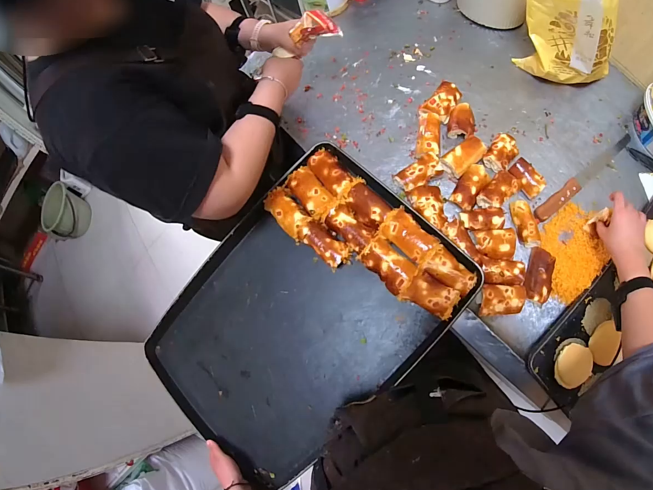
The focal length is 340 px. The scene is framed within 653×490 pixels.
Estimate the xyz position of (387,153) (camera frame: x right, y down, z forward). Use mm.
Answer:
(117, -178, 642)

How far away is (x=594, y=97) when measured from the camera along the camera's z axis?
1.869 ft

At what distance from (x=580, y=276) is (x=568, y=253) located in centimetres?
5.4

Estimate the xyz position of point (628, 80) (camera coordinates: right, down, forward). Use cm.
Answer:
(77.9, -43.9, 55.2)

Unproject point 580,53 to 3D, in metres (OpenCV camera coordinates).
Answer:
(0.513, -0.407, 0.478)

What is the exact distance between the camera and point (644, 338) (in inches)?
11.58

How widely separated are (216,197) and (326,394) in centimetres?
36.9

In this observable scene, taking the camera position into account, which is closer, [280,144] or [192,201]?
[192,201]

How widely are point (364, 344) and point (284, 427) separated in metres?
0.222

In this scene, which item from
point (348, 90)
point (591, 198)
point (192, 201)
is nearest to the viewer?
point (192, 201)

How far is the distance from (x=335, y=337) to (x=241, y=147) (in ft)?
1.127

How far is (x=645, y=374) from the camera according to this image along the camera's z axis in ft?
0.742

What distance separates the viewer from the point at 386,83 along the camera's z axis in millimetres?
679

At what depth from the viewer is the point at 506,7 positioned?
1.963ft

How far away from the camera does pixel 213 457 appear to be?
0.506 m

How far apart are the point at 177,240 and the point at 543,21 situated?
1.749 meters

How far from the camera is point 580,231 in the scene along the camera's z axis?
52.0 centimetres

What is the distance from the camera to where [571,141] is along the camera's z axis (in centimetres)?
56.2

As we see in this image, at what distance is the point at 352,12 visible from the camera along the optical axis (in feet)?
2.485

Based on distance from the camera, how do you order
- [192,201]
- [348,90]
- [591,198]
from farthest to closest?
[348,90] → [591,198] → [192,201]

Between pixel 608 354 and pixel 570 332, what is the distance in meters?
0.089

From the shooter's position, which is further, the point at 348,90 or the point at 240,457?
the point at 348,90
